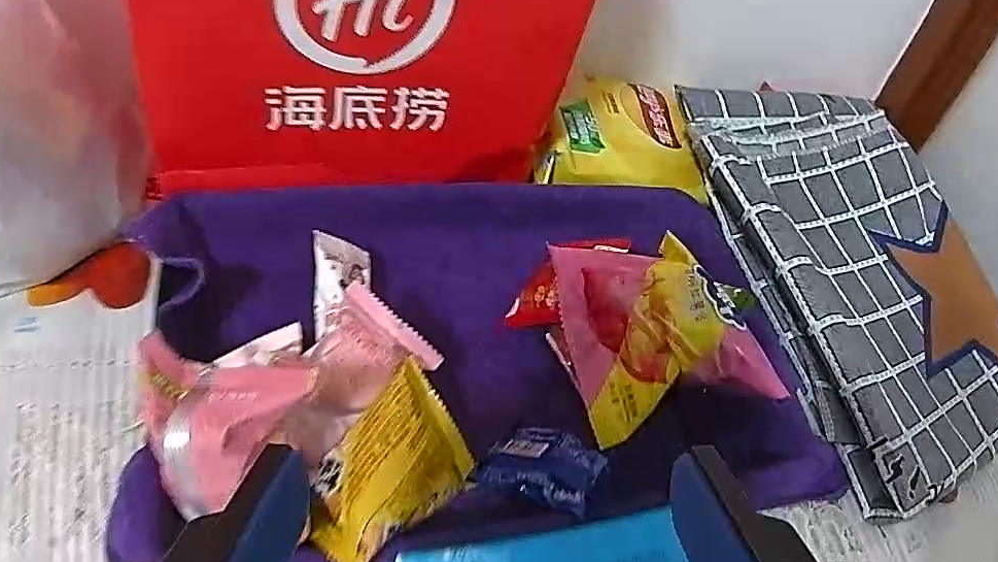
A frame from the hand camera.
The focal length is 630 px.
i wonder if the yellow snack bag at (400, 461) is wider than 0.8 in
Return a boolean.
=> True
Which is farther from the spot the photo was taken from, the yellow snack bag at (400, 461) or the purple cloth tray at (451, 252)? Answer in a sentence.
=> That's the purple cloth tray.
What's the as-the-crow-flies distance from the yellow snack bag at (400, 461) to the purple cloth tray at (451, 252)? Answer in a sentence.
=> My estimate is 6.4 in.
